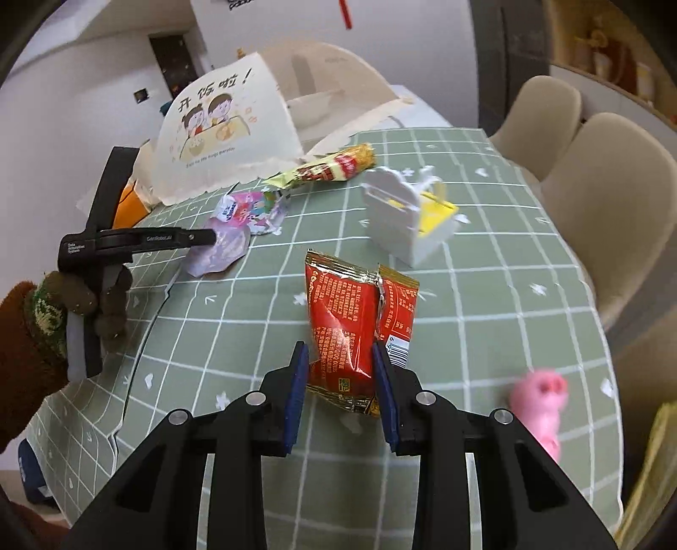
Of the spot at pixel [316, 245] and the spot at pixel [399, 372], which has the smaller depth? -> The spot at pixel [399, 372]
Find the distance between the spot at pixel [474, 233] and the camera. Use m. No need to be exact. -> 0.22 metres
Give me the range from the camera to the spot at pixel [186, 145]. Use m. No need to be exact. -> 0.40 metres
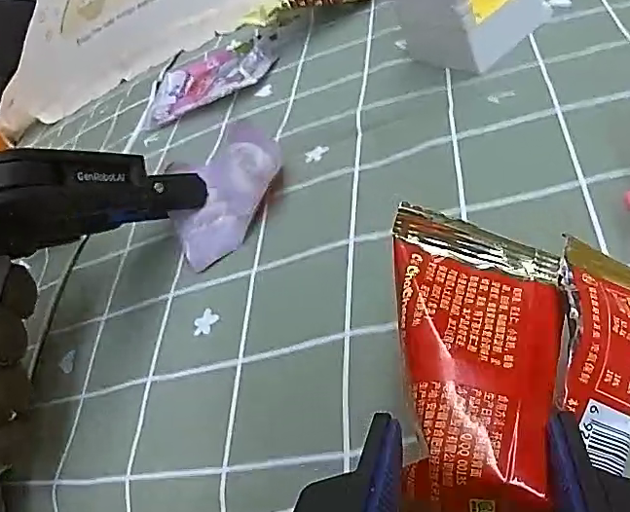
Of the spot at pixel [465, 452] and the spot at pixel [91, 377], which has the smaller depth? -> The spot at pixel [465, 452]
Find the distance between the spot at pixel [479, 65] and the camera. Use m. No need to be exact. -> 0.30 metres
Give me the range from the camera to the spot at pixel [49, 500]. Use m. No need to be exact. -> 0.25 metres
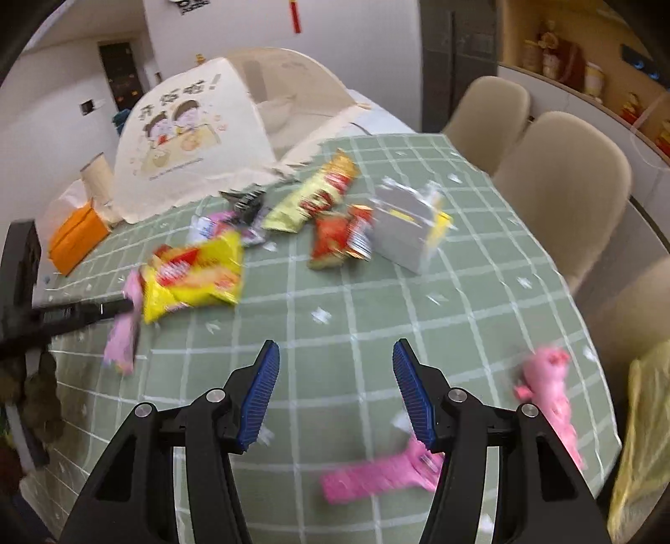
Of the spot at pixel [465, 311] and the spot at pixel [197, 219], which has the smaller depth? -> The spot at pixel [465, 311]
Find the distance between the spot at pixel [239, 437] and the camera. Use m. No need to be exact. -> 0.06 metres
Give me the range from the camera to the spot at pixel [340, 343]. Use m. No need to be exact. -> 0.20 metres
